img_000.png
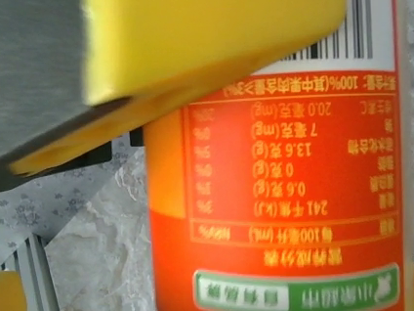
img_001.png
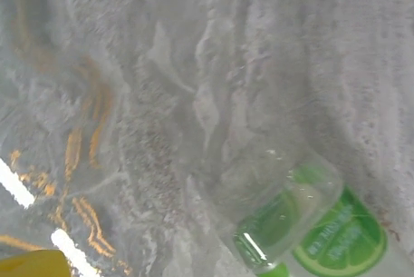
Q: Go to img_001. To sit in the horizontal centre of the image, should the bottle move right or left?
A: left
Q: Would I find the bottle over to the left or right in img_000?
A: right
